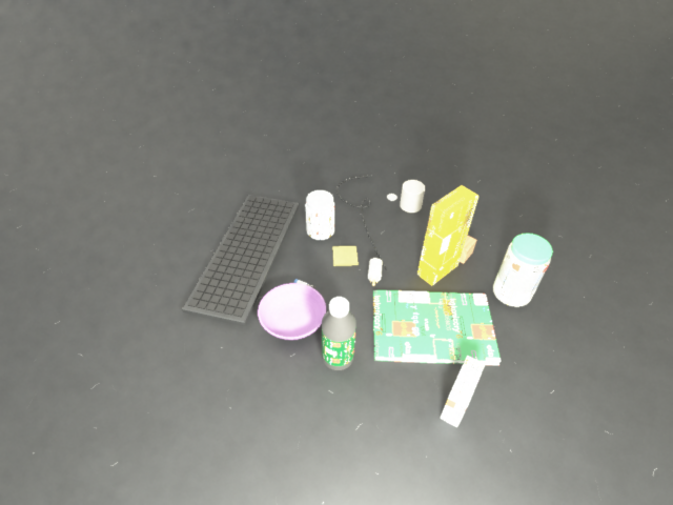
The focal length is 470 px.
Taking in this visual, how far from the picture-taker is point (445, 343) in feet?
2.862

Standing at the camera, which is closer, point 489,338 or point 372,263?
point 489,338

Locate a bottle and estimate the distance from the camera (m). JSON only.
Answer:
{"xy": [338, 335], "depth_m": 0.765}

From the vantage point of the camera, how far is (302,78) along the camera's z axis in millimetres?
1593

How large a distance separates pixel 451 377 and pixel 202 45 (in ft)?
4.999

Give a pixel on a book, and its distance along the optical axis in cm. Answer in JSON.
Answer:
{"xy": [433, 327], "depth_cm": 89.6}

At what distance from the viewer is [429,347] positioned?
0.866 m

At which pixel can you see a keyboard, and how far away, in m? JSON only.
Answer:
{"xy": [242, 261], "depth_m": 0.999}

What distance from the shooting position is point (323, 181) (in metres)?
1.214

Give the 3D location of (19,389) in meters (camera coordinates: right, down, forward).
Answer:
(-0.546, 0.236, 0.813)

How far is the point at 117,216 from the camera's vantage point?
43.92 inches

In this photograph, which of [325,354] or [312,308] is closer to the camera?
[325,354]

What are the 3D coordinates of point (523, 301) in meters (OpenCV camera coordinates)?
(0.368, 0.096, 0.929)

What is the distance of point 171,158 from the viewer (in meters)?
1.275

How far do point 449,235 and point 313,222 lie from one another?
29.8cm

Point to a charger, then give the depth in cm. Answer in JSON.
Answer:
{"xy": [374, 270], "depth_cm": 96.8}

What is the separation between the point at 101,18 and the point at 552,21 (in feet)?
6.081

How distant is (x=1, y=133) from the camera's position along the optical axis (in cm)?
134.8

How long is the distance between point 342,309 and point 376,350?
0.160m

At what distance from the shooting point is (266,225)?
1077 mm

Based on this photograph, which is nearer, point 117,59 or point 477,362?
point 477,362
